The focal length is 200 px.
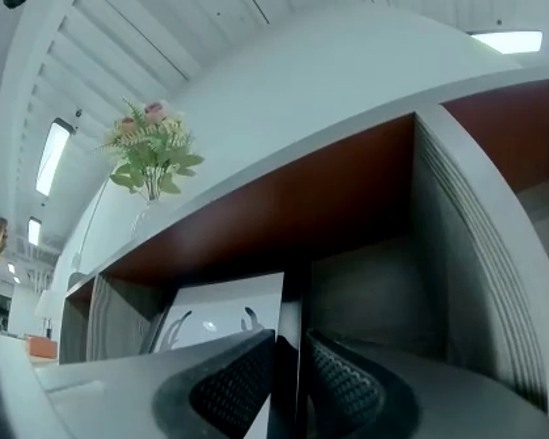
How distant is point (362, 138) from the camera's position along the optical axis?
0.07 metres

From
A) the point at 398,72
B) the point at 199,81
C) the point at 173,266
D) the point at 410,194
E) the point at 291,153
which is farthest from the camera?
the point at 199,81

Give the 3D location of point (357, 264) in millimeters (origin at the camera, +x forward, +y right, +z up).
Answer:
(172, 77, -41)

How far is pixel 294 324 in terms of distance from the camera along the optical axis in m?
0.11

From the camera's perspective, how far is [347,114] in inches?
10.37

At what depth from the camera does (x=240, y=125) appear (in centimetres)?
41.8

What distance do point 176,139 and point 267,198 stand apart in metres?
0.30

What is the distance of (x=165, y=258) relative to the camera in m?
0.16

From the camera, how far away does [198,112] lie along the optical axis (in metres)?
0.65

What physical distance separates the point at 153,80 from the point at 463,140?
184.9 centimetres

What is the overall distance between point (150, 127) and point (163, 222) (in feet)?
0.77

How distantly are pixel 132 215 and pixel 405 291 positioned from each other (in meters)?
0.71

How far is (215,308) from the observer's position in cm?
14.6

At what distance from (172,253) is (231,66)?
953mm

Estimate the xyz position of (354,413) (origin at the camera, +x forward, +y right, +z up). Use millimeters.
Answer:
(57, 32, -82)

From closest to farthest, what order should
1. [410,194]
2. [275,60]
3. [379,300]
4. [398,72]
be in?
[410,194] → [379,300] → [398,72] → [275,60]

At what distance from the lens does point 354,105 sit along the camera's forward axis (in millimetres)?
266

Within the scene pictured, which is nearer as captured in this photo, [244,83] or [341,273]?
[341,273]

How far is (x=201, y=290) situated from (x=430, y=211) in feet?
0.58

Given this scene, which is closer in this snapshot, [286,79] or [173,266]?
[173,266]

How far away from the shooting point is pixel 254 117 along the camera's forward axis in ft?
1.31

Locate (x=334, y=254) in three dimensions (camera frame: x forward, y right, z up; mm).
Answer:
(186, 59, -34)
